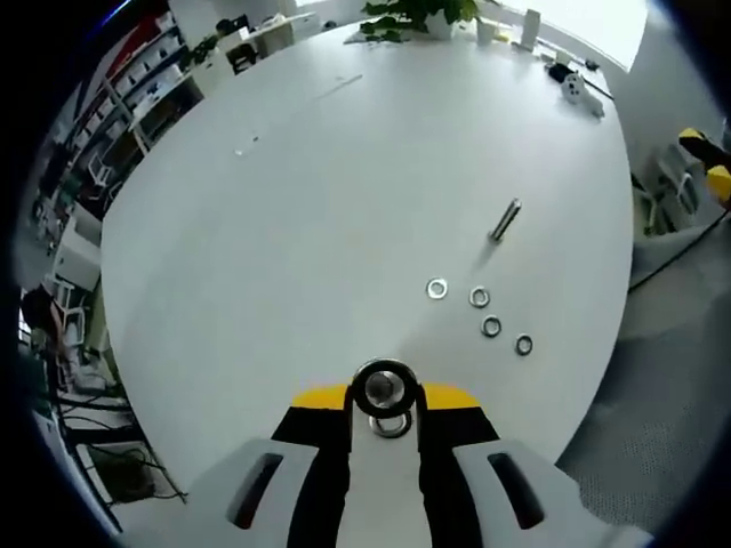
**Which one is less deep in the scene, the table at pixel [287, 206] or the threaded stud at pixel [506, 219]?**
The threaded stud

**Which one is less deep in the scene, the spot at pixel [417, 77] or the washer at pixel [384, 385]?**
The washer at pixel [384, 385]

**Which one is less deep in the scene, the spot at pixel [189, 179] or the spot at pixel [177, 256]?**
The spot at pixel [177, 256]

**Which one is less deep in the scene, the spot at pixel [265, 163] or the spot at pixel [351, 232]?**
The spot at pixel [351, 232]

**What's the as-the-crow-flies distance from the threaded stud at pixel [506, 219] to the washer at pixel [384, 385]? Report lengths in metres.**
About 0.17 meters

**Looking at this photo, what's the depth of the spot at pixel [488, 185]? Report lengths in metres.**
About 0.25 meters

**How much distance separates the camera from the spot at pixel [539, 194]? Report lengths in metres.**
About 0.24 meters

